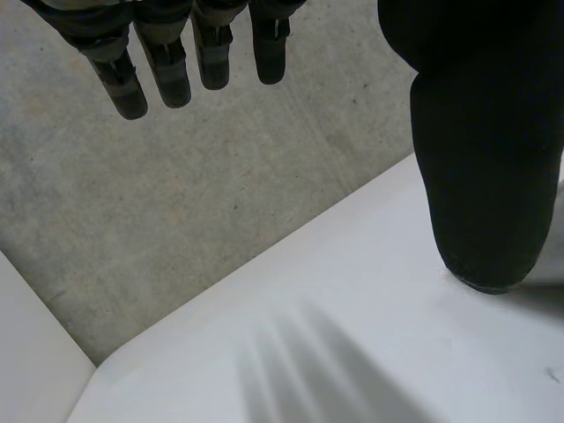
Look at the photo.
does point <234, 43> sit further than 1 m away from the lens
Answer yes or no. no
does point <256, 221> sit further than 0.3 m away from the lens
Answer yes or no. yes
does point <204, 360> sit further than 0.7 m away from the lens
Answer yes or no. no
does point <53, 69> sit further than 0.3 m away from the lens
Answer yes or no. yes
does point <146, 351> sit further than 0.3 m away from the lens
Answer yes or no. yes
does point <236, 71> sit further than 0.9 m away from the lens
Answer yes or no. no
